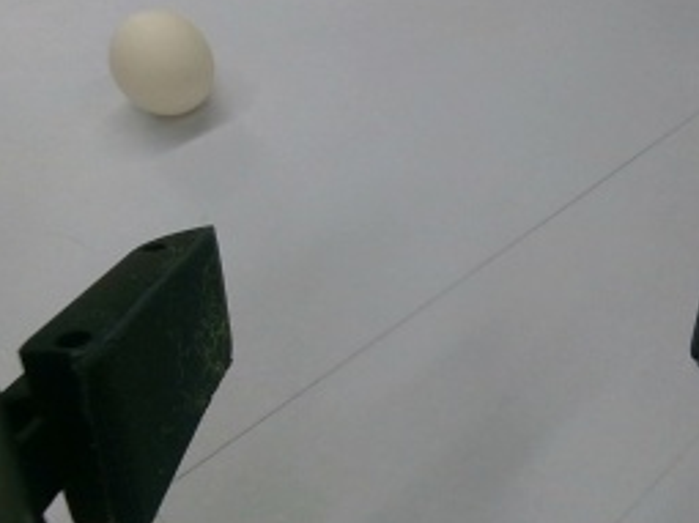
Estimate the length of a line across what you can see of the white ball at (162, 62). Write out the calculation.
Actual size ≈ 3.8 cm
Opposite edges: (111, 62), (212, 62)
Apparent size = 212 - 111 = 101 px
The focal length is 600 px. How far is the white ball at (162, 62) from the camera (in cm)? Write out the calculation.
Depth = focal length × actual size / apparent size = 600 × 3.8 / 101 = 22.6 cm
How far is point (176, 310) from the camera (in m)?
0.08
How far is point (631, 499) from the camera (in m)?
0.17
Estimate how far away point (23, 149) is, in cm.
23.6
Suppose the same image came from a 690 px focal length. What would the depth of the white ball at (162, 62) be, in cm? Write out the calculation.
Depth = focal length × actual size / apparent size = 690 × 3.8 / 101 = 26.0 cm
